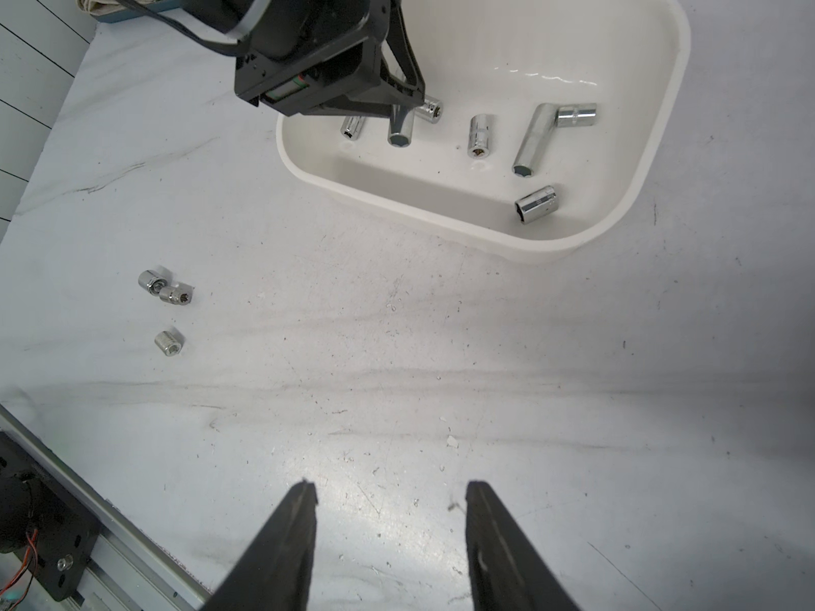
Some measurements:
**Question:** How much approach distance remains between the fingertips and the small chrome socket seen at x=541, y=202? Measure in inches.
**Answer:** 7.2 in

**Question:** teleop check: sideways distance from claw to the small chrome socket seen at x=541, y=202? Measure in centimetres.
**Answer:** Right by 10.3 cm

